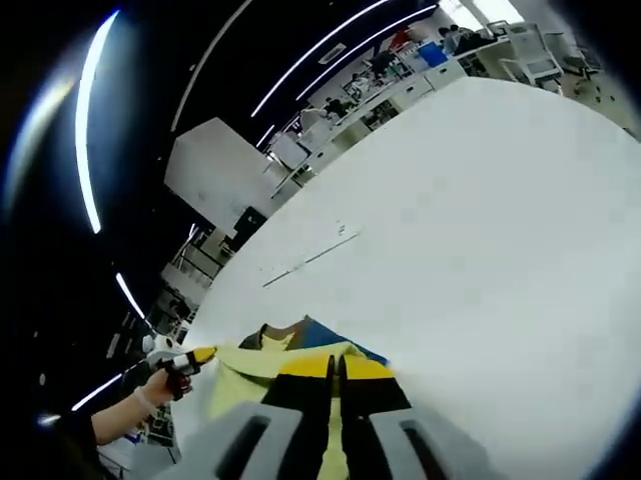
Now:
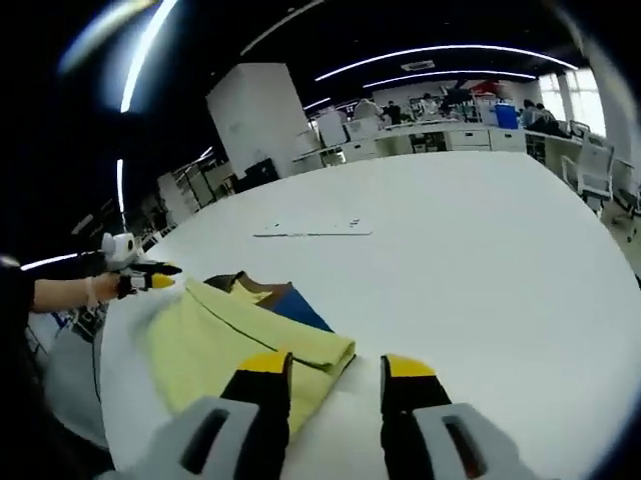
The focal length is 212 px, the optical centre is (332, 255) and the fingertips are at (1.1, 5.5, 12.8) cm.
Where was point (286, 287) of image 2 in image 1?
[305, 321]
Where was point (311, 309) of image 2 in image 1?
[332, 332]
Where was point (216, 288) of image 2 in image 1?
[250, 349]
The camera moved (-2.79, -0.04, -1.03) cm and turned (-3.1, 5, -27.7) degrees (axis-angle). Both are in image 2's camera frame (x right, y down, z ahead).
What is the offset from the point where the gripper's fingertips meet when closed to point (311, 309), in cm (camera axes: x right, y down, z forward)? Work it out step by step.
Match in image 1: (332, 332)
Lens distortion: too large to triangulate
Depth ~ 21.1 cm
Right of the camera ~ -2.1 cm
Down from the camera ~ 5.6 cm
From the fingertips = (right, down, depth) - fingertips = (-2.1, 5.6, 21.1) - (1.1, 5.5, 12.8) = (-3.2, 0.1, 8.3) cm
Would closing now pinch that exact spot? no
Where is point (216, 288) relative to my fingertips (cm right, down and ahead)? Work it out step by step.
Match in image 1: (250, 349)
Lens distortion: too large to triangulate
Depth ~ 30.2 cm
Right of the camera ~ -18.7 cm
Down from the camera ~ 5.4 cm
From the fingertips = (right, down, depth) - fingertips = (-18.7, 5.4, 30.2) - (1.1, 5.5, 12.8) = (-19.8, -0.1, 17.4) cm
Would closing now pinch that exact spot? no
